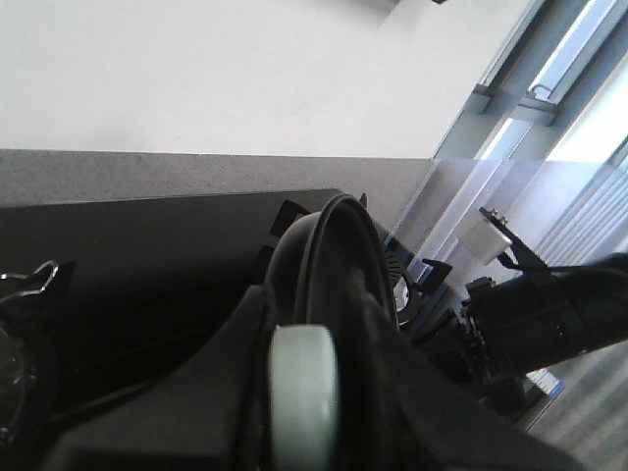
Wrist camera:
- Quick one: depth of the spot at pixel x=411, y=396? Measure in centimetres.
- about 7.3 centimeters
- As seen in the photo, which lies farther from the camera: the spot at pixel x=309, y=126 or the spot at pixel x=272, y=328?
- the spot at pixel x=309, y=126
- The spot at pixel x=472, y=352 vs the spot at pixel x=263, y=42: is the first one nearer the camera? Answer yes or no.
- yes
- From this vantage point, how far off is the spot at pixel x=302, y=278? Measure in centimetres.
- about 14.7 centimeters
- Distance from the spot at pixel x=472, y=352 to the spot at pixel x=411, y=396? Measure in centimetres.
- about 29.1 centimeters
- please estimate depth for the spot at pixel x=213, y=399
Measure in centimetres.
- about 6.9 centimeters
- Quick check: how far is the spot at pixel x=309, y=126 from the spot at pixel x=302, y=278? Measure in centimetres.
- about 65.9 centimeters
